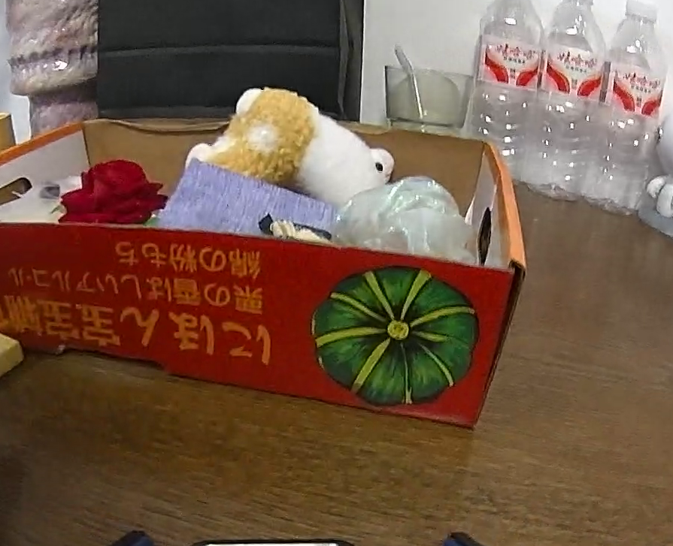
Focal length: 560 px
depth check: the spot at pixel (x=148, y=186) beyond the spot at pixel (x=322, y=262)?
yep
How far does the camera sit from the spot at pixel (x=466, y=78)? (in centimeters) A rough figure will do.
55 cm
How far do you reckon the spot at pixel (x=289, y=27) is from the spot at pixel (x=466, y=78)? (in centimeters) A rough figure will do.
19 cm
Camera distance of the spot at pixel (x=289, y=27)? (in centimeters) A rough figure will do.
48 cm
